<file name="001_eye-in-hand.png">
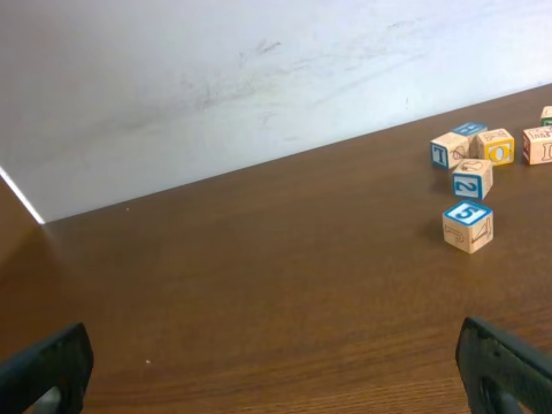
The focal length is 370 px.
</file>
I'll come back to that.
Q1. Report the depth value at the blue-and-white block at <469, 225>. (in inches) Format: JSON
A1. {"answer_in": 12.3}

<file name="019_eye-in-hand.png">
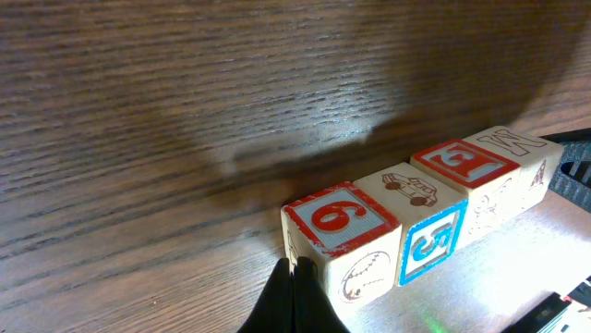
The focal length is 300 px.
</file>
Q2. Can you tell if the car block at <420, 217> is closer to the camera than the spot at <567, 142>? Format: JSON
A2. {"answer": true}

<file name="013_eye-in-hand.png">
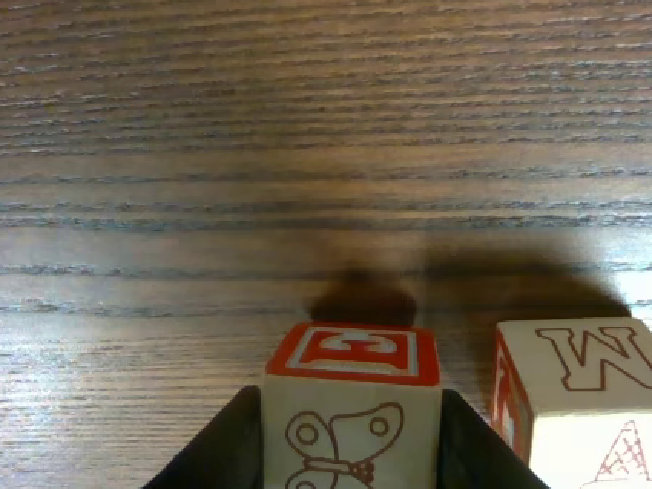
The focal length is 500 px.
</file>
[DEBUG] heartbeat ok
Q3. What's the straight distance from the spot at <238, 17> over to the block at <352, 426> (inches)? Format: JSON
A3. {"answer_in": 2.9}

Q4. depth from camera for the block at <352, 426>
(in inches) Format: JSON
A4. {"answer_in": 3.2}

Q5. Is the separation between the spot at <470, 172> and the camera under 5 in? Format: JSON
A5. {"answer": true}

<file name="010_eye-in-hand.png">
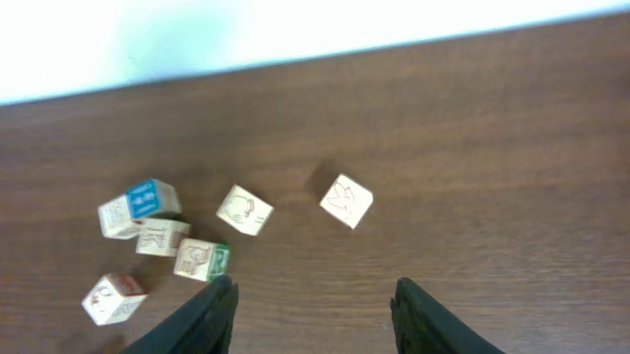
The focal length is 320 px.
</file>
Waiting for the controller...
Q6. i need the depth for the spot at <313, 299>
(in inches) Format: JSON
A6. {"answer_in": 10.4}

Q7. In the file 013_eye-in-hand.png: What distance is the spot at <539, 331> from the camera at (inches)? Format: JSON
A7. {"answer_in": 4.0}

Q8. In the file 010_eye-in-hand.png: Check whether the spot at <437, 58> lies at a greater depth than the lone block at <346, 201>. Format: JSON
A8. {"answer": true}

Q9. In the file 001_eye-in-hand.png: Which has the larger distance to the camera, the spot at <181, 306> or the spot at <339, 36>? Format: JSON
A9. {"answer": "spot at <339, 36>"}

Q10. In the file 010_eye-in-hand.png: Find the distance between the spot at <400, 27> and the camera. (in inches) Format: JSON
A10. {"answer_in": 11.7}

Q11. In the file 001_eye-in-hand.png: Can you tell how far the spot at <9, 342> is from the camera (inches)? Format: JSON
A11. {"answer_in": 16.9}

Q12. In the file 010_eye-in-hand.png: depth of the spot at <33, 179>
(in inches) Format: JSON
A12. {"answer_in": 14.2}

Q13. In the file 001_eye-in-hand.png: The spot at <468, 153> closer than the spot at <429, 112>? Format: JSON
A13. {"answer": true}

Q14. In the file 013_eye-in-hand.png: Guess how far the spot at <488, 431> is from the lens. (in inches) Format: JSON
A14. {"answer_in": 2.9}

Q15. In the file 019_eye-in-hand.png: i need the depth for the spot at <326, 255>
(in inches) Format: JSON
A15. {"answer_in": 3.4}

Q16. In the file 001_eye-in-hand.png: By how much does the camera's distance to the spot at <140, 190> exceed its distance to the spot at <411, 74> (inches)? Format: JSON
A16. {"answer_in": 4.6}

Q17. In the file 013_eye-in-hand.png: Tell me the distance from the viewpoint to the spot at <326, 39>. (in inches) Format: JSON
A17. {"answer_in": 3.5}

